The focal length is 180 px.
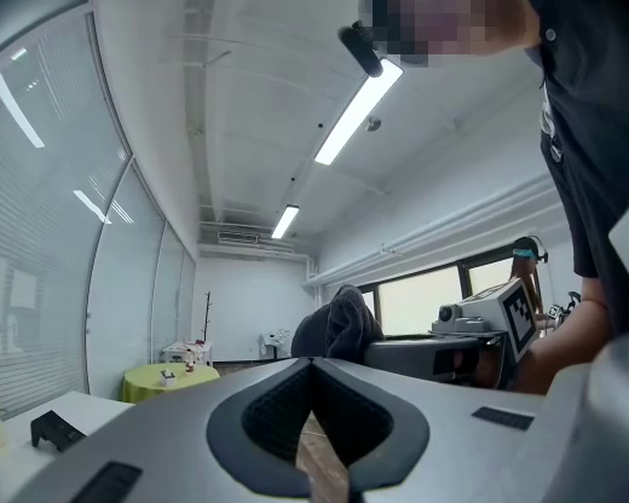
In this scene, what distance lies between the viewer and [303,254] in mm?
4485

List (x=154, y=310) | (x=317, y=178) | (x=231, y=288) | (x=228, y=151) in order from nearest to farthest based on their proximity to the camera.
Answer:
(x=154, y=310)
(x=228, y=151)
(x=317, y=178)
(x=231, y=288)

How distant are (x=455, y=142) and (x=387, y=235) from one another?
1.55 metres

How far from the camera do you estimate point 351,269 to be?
3.12 m

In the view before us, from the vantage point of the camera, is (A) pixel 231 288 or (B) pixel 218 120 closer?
(B) pixel 218 120

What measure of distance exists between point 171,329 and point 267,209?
267.9 centimetres

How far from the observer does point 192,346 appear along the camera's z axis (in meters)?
2.04

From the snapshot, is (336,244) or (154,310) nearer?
(154,310)

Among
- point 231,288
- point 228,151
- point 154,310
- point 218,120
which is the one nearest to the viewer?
point 154,310

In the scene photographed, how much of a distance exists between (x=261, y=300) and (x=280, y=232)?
172.8 centimetres

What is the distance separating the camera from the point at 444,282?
84.35 inches

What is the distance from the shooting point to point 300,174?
2746mm

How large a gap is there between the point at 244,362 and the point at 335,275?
2.73m

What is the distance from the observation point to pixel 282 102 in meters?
1.70

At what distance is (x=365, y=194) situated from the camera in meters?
3.05

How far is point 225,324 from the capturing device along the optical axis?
3.49 meters

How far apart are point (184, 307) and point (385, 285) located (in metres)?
3.55

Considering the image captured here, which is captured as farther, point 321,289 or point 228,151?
point 321,289

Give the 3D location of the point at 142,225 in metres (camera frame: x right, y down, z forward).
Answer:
(-1.548, -0.274, 1.286)

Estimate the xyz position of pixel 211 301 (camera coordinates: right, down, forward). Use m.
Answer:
(-2.217, 1.046, 3.499)

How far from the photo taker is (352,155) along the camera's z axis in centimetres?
233.7

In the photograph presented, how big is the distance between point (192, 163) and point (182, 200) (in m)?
0.62

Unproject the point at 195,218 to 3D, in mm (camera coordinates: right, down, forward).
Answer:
(-2246, -671, 3106)
